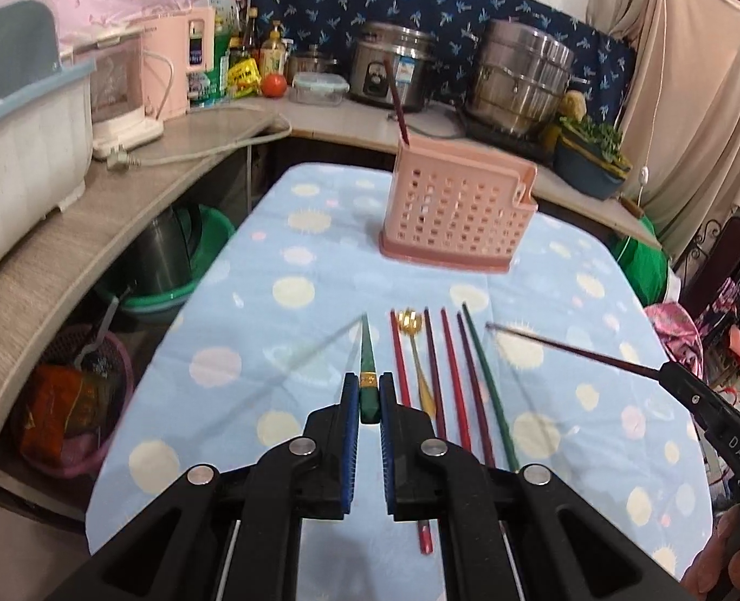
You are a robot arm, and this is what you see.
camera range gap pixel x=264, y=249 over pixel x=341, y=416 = 304 mm.
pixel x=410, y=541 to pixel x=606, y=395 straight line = 282 mm.
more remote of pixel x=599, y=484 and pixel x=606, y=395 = Pixel x=606, y=395.
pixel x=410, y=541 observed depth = 196 mm.
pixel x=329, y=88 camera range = 735 mm.
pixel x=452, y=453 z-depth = 69 mm.
